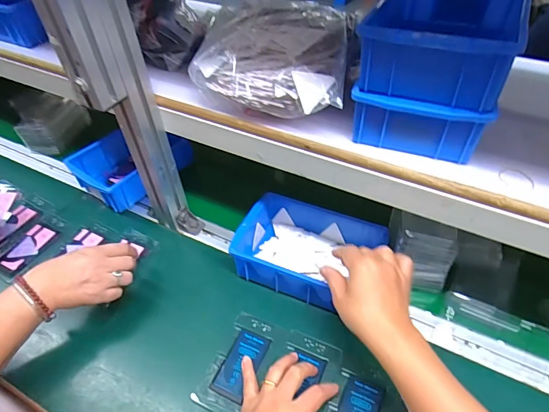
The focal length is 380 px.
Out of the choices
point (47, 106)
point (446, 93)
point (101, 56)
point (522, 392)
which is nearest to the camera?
point (446, 93)

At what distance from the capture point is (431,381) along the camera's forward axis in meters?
0.345

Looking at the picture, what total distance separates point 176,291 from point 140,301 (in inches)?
2.14

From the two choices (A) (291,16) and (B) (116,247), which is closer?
(A) (291,16)

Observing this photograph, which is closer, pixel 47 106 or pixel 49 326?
pixel 49 326

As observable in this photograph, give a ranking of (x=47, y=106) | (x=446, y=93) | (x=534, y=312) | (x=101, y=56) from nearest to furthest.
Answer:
(x=446, y=93) < (x=101, y=56) < (x=534, y=312) < (x=47, y=106)

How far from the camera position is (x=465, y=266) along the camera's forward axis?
56.5cm

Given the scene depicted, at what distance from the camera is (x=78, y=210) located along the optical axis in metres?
0.683

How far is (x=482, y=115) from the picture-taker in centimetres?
35.0

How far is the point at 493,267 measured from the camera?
1.826 ft

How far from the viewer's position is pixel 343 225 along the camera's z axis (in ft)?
1.931

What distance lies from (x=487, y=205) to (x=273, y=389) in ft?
0.982

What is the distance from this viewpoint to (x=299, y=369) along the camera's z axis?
0.437 meters

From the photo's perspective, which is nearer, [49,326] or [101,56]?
[101,56]

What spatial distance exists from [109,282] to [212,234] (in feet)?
0.637

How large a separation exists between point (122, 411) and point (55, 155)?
21.73 inches

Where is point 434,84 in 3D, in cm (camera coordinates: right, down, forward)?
(14.3, -10.9, 34.8)

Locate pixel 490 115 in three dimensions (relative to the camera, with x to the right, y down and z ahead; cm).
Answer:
(19.4, -8.2, 34.9)

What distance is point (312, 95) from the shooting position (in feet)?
1.317

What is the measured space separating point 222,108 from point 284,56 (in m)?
0.101

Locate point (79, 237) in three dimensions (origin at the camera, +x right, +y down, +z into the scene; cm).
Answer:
(-32.2, 5.3, 63.0)

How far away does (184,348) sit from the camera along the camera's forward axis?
1.661ft

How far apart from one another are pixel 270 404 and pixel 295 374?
0.042 meters
